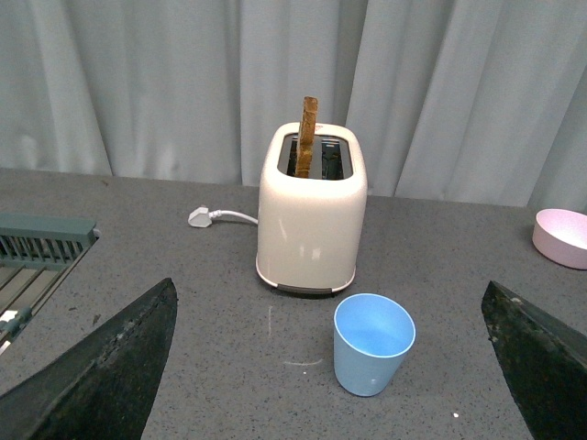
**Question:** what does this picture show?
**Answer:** a cream toaster with a brown slice sticking out of it sits on a dark grey surface, with a light blue cup in front and a slatted rack and a pink item off to the sides.

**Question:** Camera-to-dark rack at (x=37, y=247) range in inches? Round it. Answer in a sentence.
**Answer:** It's roughly 24 inches from the lens.

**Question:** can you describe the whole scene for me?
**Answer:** a rounded cream toaster stands near the back of a speckled dark grey surface, with something brown poking out of its slot and a white cord and plug lying beside it. a light blue cup is in front of it, a grey-green slatted rack is partly in view on the left, and something pink is cut off at the right edge. pale grey curtains hang behind it all, and dark gripper fingers come in from both sides.

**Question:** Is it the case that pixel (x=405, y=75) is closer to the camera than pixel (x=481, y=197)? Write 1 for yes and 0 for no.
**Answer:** 1

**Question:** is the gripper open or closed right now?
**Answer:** it's open, with its two dark fingers spread wide apart.

